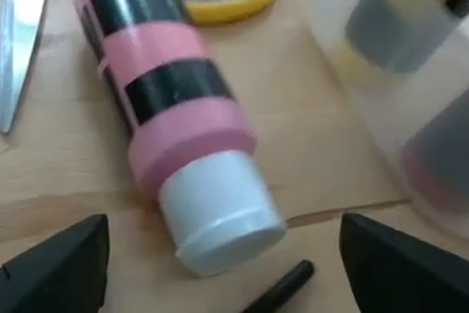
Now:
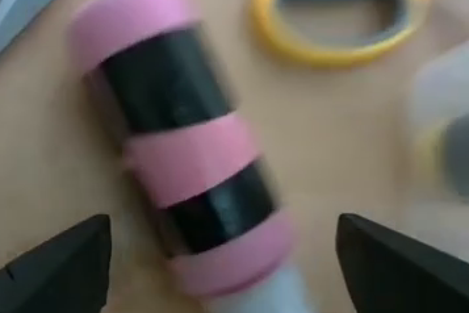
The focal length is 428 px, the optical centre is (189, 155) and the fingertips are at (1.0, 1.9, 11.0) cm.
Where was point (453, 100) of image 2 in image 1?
[341, 3]
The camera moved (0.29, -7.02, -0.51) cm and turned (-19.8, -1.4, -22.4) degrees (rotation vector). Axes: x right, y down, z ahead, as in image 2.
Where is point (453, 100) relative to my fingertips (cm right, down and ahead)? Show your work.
Same point in image 1: (341, 3)
Lens distortion: small
Corrected for the turn = (341, 3) rotated by (19.8, 1.4, 22.4) degrees = (470, -100)
Disparity in y = -100 − 100 = -200 px
Pixels from centre = -100 − 155 = -255 px
Depth = (focal length × move down − pixels from centre × move ahead) ÷ disparity = (428 × (-7.02) − (-255) × (-0.51)) ÷ (-200) = (-3004.56 − 130.05) ÷ (-200) = -3134.61 ÷ (-200) = 15.7 cm
Right of the camera = (x − centre x) × depth ÷ focal length = (453 − 189) × 15.7 ÷ 428 = 9.7 cm
Down from the camera = (y − centre y) × depth ÷ focal length = (100 − 155) × 15.7 ÷ 428 = -2.0 cm
From the fingertips = (right, down, depth) − fingertips = (9.7, -2.0, 15.7) − (1.0, 1.9, 11.0) = (8.7, -3.9, 4.7) cm
Would closing now pinch that exact spot? no
